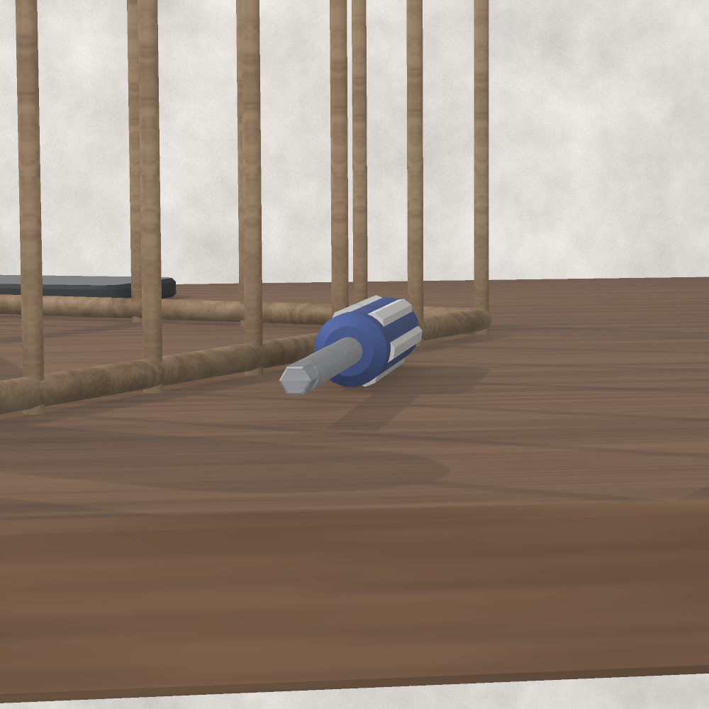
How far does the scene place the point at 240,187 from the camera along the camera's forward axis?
752 mm

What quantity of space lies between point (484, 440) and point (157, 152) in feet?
0.45

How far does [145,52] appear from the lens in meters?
0.53

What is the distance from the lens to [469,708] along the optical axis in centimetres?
124.3

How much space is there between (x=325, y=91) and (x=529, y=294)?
310 mm

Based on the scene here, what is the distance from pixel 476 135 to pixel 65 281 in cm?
25.3

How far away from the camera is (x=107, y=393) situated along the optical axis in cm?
51.6

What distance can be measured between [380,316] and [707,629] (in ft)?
0.66

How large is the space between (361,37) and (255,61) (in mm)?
158

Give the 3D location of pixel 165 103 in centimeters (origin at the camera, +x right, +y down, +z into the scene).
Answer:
(-10.5, -13.9, 118.7)

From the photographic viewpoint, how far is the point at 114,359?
632 mm

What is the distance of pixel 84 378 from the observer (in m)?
0.51

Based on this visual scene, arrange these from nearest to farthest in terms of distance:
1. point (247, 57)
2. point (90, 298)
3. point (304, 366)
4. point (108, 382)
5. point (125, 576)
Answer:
point (125, 576)
point (304, 366)
point (108, 382)
point (247, 57)
point (90, 298)

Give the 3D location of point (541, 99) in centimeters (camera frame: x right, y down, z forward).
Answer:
(10.6, -14.5, 121.8)

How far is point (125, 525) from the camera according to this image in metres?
0.35

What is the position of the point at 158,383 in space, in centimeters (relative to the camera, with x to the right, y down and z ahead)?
(-4.9, 0.7, 53.6)

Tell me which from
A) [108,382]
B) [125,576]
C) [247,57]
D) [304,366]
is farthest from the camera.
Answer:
[247,57]

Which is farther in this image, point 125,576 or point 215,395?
point 215,395

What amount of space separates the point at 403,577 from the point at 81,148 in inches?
33.70

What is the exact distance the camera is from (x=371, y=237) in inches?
47.65

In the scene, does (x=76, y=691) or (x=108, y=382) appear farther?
(x=108, y=382)

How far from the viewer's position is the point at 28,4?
0.48 m

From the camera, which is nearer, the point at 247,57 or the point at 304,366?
the point at 304,366
